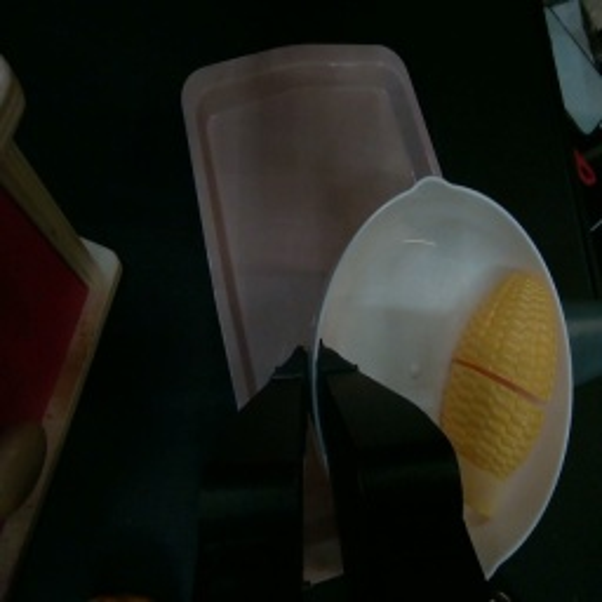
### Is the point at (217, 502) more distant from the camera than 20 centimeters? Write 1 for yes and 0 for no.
0

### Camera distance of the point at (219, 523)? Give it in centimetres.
approx. 7.0 centimeters

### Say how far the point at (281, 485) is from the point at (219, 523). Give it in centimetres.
approx. 1.3 centimeters

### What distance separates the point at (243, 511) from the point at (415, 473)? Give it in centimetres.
approx. 3.4 centimeters

